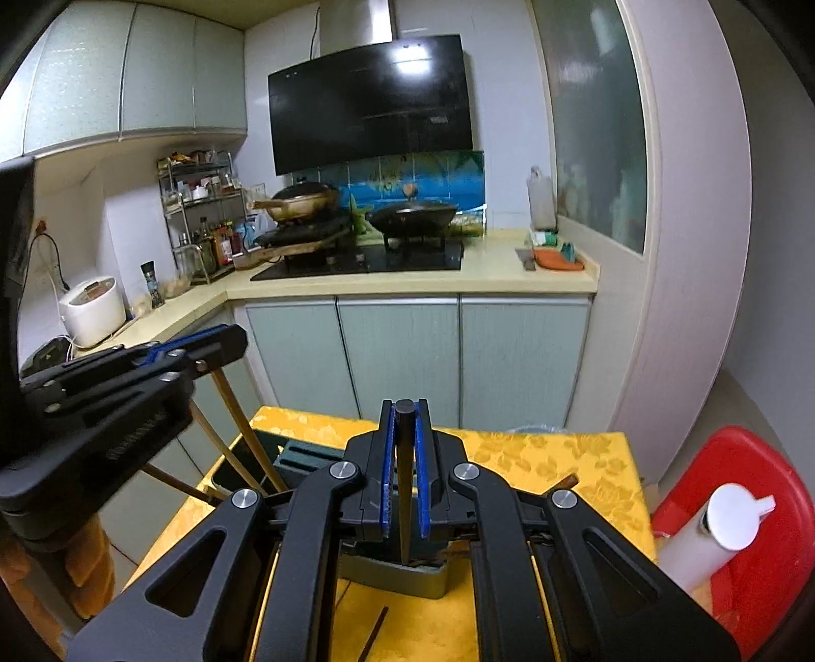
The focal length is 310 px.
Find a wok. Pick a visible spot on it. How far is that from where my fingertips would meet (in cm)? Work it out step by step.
Where the fingertips would meet: at (407, 420), depth ≈ 12.9 cm
Wok: at (403, 219), depth ≈ 90.5 cm
Forward = object depth − fingertip depth = 90.5 − 12.9 = 77.6 cm
Right of the fingertips ≈ -0.6 cm
Down from the fingertips ≈ -38.2 cm
Total distance = √(forward² + right² + down²) = √(77.6² + (-0.6)² + (-38.2)²) = 86.5 cm
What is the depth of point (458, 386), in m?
0.984
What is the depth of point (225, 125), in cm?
104.4
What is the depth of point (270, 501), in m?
0.071
